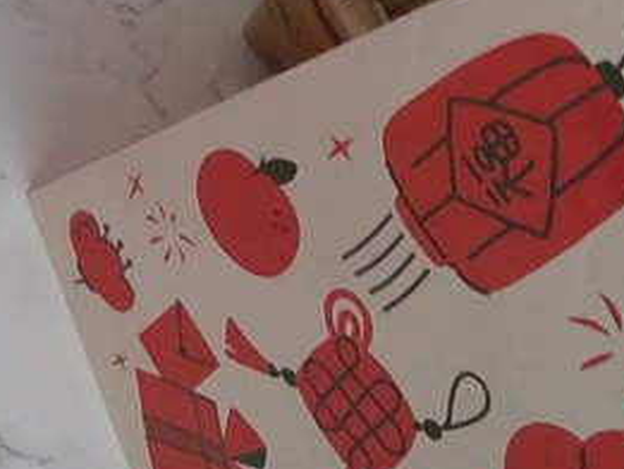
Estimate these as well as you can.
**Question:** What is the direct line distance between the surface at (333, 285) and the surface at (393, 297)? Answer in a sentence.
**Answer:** The surface at (393, 297) lies at a distance from the surface at (333, 285) of about 1.9 centimetres.

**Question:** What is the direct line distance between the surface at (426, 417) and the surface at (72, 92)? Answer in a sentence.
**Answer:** The surface at (72, 92) lies at a distance from the surface at (426, 417) of about 19.3 centimetres.

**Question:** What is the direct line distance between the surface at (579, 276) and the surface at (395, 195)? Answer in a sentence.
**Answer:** The surface at (395, 195) lies at a distance from the surface at (579, 276) of about 4.6 centimetres.

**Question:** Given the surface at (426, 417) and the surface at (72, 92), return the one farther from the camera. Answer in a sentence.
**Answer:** Of the surface at (426, 417) and the surface at (72, 92), the one with the larger depth is the surface at (72, 92).

